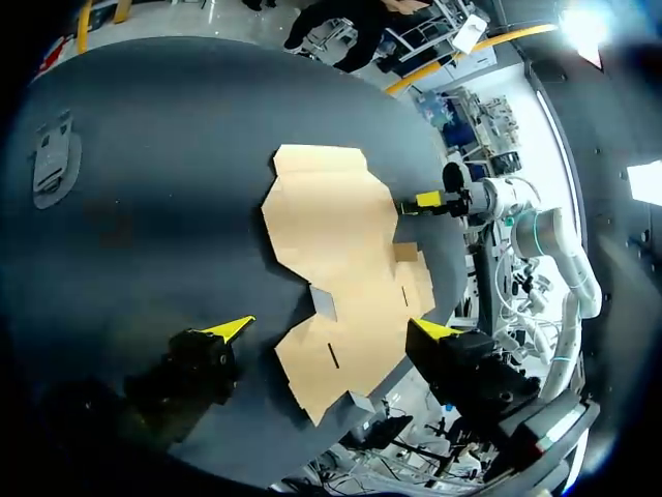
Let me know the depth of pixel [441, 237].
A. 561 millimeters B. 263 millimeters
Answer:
A. 561 millimeters
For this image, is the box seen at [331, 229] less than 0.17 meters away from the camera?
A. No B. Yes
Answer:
A. No
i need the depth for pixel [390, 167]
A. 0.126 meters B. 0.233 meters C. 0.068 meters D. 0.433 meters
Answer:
D. 0.433 meters
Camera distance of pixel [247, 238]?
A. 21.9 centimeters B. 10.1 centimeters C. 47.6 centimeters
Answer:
A. 21.9 centimeters
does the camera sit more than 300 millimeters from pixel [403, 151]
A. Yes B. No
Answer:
A. Yes
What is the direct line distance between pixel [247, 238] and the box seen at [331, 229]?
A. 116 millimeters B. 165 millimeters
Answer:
A. 116 millimeters
